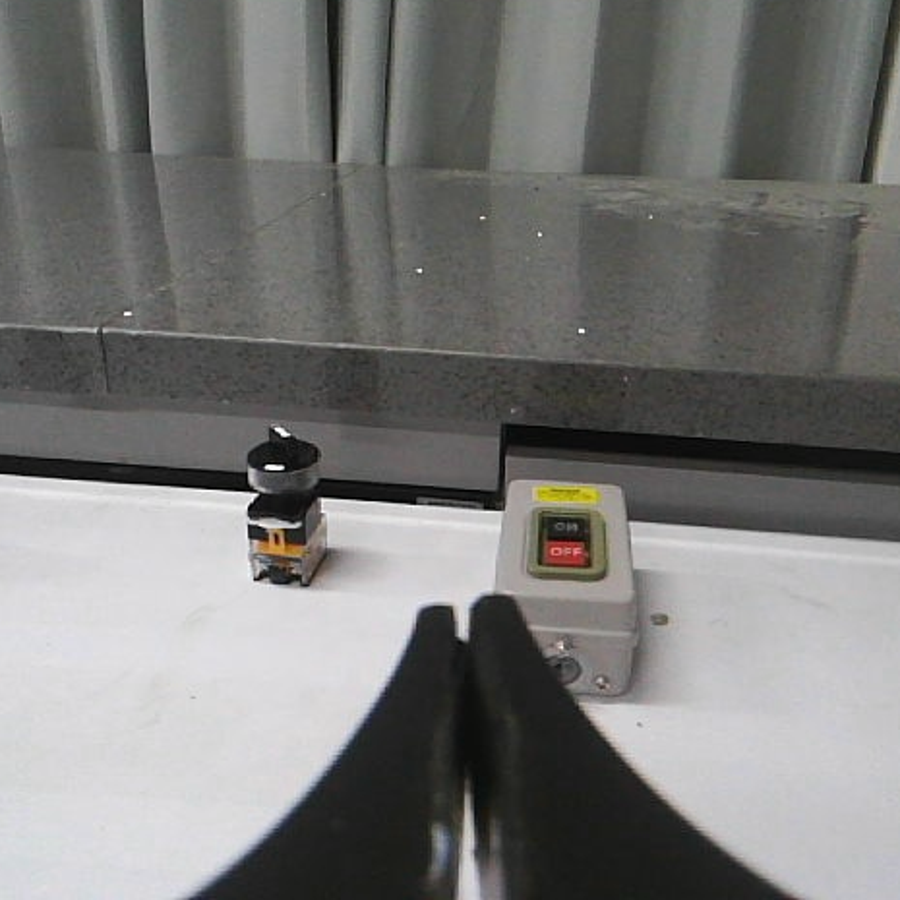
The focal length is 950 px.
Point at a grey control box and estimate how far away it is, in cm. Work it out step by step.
Position in the image: (566, 606)
Edges: (496, 587), (637, 587)
Apparent span = 637 - 496 = 141 px
Actual span ~ 5.6 cm
Depth = focal length * actual span / apparent span = 950 * 5.6 / 141 = 37.7 cm
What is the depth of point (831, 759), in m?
0.366
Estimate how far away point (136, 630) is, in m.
0.433
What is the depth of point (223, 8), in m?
1.072
